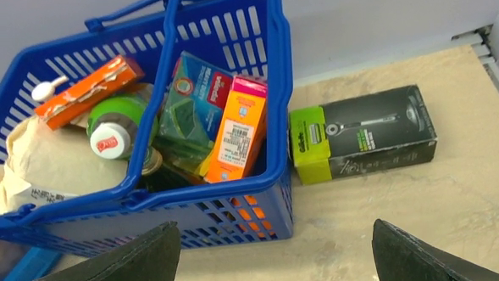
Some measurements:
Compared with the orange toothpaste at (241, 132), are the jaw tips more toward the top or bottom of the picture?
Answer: bottom
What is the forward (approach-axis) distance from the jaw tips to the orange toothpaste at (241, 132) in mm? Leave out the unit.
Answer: 209
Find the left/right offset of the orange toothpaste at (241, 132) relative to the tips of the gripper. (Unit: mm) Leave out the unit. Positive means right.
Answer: -40
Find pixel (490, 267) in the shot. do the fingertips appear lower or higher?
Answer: higher
